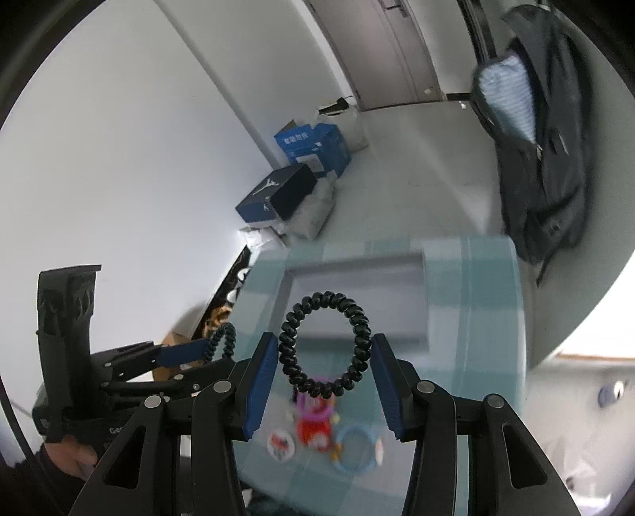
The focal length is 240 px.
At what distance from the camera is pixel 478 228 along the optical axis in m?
0.790

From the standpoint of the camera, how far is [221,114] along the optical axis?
0.964 m

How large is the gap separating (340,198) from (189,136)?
2.726 ft

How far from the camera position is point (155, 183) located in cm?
79.0

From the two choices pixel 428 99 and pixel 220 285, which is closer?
pixel 220 285

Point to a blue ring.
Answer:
[357, 449]

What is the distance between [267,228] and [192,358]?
1011 millimetres

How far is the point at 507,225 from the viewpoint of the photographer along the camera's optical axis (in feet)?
1.274

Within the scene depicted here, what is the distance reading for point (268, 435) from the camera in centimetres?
26.2

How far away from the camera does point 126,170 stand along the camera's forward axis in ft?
2.180

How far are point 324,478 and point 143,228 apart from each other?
40.26 inches

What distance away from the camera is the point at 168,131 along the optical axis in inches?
30.32

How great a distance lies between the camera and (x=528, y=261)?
37.9 centimetres

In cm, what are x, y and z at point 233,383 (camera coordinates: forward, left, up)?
(7.8, 3.3, -3.9)

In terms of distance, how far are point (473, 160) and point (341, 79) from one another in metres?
1.619

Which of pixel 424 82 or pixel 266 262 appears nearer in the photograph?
pixel 266 262

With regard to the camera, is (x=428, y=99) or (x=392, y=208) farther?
(x=428, y=99)

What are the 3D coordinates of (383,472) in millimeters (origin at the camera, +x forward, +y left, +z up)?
(187, -62, -204)
